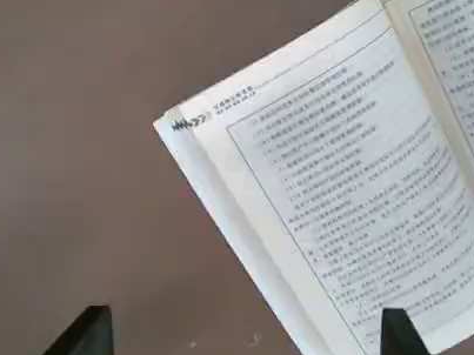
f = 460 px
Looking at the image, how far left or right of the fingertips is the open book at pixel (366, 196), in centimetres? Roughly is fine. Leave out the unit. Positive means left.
-6
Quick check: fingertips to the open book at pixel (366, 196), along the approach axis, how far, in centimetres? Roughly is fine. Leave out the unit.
13
